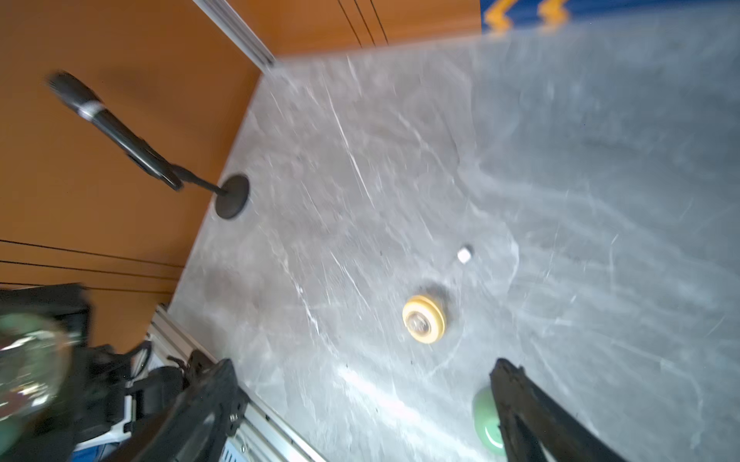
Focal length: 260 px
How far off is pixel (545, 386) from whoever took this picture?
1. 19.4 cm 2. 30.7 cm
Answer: 2
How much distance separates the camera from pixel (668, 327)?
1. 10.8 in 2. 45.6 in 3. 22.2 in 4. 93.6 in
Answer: 1
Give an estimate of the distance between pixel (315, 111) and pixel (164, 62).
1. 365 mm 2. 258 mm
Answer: 1
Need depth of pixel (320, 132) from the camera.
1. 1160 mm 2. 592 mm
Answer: 2
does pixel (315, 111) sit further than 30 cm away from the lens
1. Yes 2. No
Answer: 1
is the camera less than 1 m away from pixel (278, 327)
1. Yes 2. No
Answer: 1
